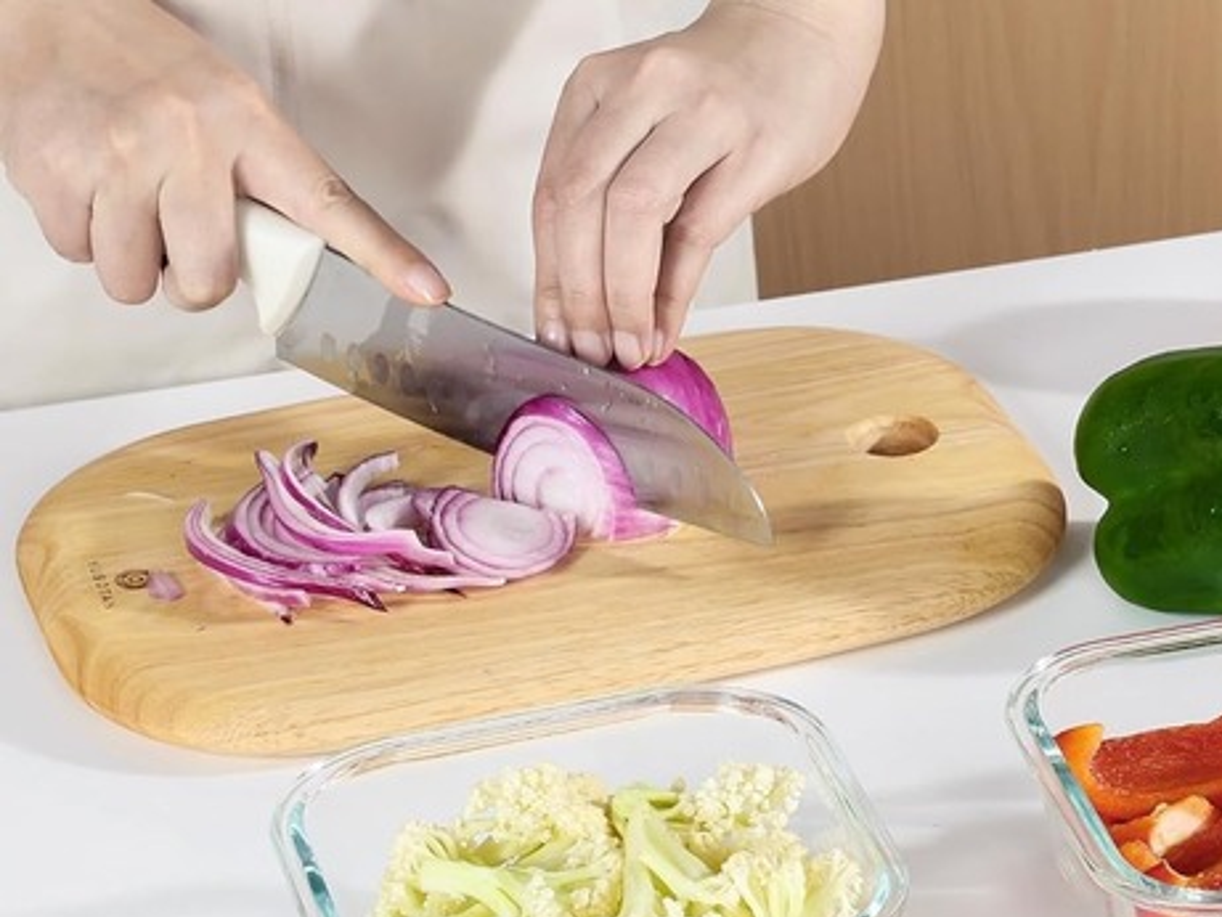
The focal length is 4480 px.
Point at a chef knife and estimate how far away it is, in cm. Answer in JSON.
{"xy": [475, 372], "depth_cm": 136.8}
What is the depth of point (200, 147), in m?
1.349
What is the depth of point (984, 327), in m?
1.518
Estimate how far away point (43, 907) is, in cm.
122.4
